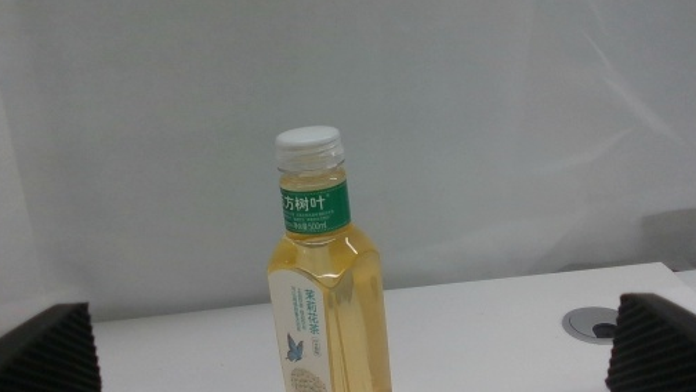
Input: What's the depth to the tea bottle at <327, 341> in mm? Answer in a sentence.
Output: The tea bottle at <327, 341> appears at a camera distance of 366 millimetres.
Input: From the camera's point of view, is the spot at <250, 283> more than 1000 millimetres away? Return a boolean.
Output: false
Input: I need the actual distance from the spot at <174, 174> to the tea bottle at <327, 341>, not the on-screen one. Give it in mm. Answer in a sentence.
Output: In the real scene, the spot at <174, 174> and the tea bottle at <327, 341> are separated by 280 millimetres, point to point.
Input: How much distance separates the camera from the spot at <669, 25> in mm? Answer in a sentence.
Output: From the viewpoint of this photo, the spot at <669, 25> is 577 millimetres away.
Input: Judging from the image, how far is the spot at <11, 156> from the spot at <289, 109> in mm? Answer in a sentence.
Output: The estimated distance from the spot at <289, 109> to the spot at <11, 156> is 256 millimetres.
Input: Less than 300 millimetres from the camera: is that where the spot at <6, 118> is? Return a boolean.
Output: false
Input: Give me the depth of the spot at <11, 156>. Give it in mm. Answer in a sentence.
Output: The camera sees the spot at <11, 156> at a depth of 558 millimetres.
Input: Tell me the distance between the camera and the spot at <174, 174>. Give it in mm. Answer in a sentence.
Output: Seen from the camera, the spot at <174, 174> lies at a depth of 578 millimetres.
